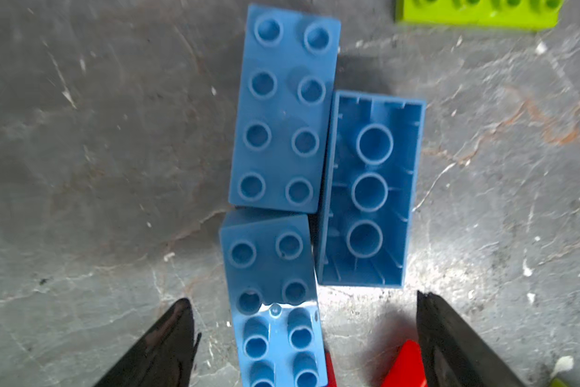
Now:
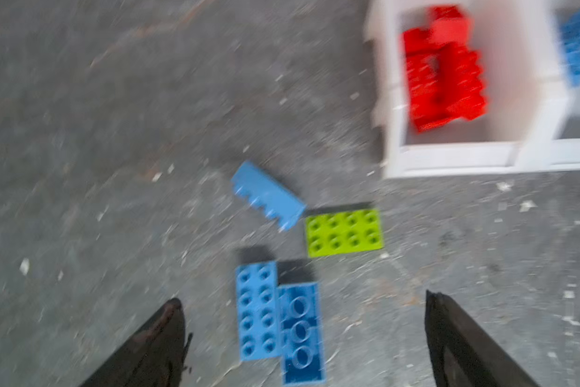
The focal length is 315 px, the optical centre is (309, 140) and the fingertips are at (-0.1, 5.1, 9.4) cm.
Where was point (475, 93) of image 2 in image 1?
out of view
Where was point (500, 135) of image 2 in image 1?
out of view
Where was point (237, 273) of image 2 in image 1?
[251, 19]
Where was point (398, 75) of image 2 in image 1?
out of view
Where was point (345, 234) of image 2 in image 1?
out of view
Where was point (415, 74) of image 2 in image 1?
out of view
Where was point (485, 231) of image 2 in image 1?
out of view
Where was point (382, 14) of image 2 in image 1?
out of view
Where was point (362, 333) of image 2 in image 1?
[469, 181]
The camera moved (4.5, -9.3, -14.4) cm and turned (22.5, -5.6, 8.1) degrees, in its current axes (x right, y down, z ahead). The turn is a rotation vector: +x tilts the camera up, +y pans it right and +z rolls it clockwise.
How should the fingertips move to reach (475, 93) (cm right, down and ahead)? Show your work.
Same point in image 1: out of view, so can't triangulate
Depth by eye ≈ 27.6 cm
Right of the camera ≈ 14.6 cm
Down from the camera ≈ -3.9 cm
Offset = (right, down, depth) − fingertips = (14.6, -3.9, 27.6) − (-0.1, 5.1, 9.4) = (14.7, -9.0, 18.2) cm
Would the fingertips close on that exact spot? no
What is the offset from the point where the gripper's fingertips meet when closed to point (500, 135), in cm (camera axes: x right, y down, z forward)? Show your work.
Same point in image 1: out of view, so can't triangulate
Depth by eye ≈ 28.0 cm
Right of the camera = (x − centre x) × depth / focal length = (500 − 309) × 28.0 / 315 = 17.0 cm
Down from the camera = (y − centre y) × depth / focal length = (135 − 140) × 28.0 / 315 = -0.4 cm
Offset = (right, down, depth) − fingertips = (17.0, -0.4, 28.0) − (-0.1, 5.1, 9.4) = (17.1, -5.5, 18.6) cm
Would the fingertips close on that exact spot? no
